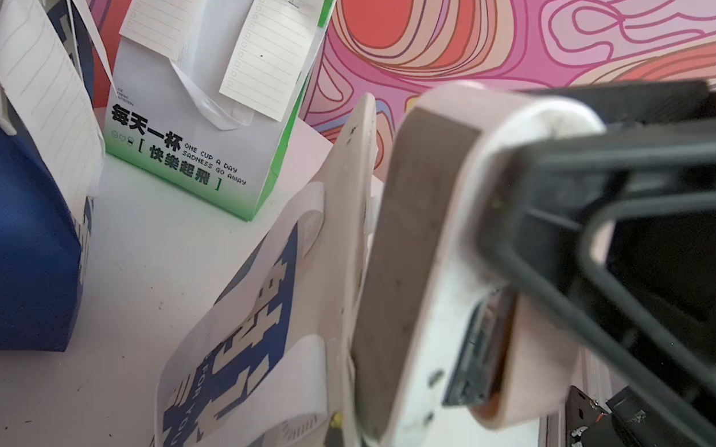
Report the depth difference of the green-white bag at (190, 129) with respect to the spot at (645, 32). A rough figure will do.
Estimated -0.11 meters.
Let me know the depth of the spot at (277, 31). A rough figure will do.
0.41 meters, roughly.
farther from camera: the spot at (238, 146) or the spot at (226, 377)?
The spot at (238, 146) sits farther back.
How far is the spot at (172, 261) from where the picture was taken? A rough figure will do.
About 0.41 meters.
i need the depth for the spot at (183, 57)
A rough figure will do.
Its depth is about 0.41 meters.
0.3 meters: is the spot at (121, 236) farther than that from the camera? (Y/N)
Y
